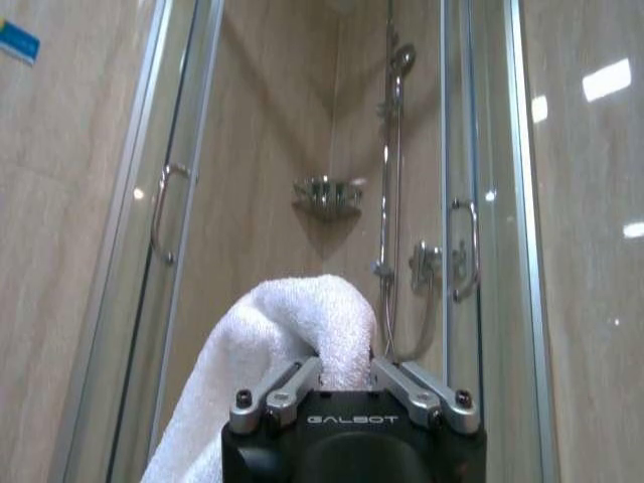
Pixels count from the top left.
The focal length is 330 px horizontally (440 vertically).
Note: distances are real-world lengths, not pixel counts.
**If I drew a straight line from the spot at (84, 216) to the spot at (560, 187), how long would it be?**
1324 millimeters

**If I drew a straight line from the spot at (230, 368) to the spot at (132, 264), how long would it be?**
872 millimeters

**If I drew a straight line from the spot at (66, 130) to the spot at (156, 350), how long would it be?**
618 millimeters

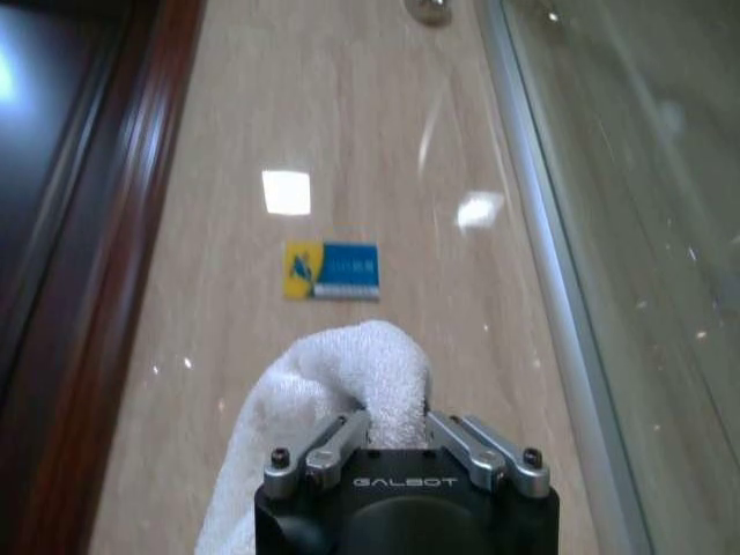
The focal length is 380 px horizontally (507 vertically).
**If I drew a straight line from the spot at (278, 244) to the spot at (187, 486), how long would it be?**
223 millimeters

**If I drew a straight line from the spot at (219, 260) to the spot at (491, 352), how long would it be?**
342 millimeters

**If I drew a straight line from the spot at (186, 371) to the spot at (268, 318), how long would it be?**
95 millimeters

